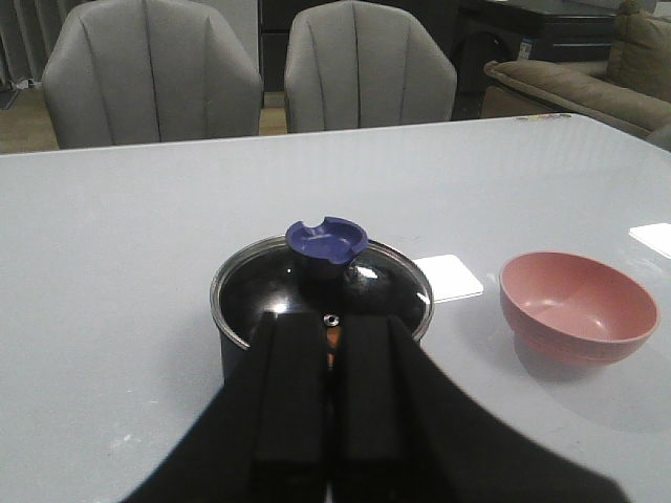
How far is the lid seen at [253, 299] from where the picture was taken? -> 39.7 cm
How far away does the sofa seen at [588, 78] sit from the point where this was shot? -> 153.7 cm
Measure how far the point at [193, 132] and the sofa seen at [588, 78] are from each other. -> 115.1 cm
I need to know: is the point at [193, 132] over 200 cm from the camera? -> No
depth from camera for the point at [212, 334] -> 47.6 cm
